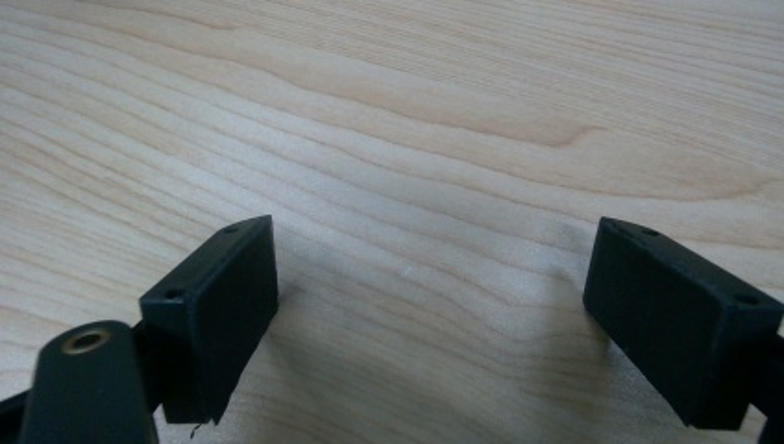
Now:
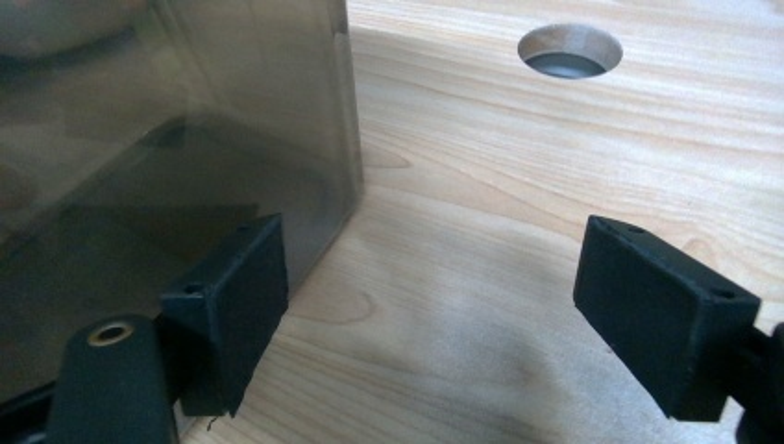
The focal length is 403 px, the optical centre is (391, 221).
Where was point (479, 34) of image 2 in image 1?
out of view
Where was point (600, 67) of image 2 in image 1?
out of view
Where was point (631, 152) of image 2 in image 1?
out of view
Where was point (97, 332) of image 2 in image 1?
on the gripper
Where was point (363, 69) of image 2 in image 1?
out of view
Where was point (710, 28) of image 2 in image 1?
out of view
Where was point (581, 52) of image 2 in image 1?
out of view
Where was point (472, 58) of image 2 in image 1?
out of view
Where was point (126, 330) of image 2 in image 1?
on the gripper
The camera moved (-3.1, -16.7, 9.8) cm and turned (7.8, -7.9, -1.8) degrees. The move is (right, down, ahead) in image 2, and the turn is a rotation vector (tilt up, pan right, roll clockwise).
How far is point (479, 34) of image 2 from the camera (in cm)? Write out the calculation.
In image 1: out of view, so can't triangulate
Estimated depth ≈ 22.1 cm
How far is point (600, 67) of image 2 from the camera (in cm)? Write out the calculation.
In image 1: out of view, so can't triangulate
Estimated depth ≈ 21.7 cm
